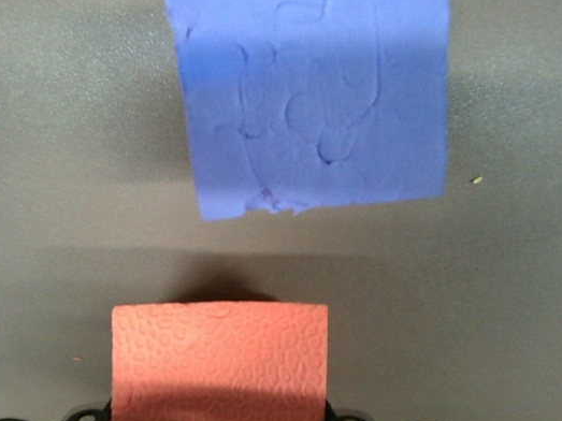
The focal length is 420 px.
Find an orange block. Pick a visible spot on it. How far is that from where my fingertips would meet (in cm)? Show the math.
Where the fingertips would meet: pixel (223, 399), depth ≈ 16.4 cm
Orange block: pixel (220, 381), depth ≈ 11.1 cm
Forward = object depth - fingertip depth = 11.1 - 16.4 = -5.3 cm
Right of the fingertips ≈ 0.3 cm
Down from the fingertips ≈ -2.5 cm
Straight-line distance = √(forward² + right² + down²) = √((-5.3)² + 0.3² + (-2.5)²) = 5.9 cm
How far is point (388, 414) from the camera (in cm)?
19.7
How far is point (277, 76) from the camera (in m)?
0.095
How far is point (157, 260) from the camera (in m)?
0.172
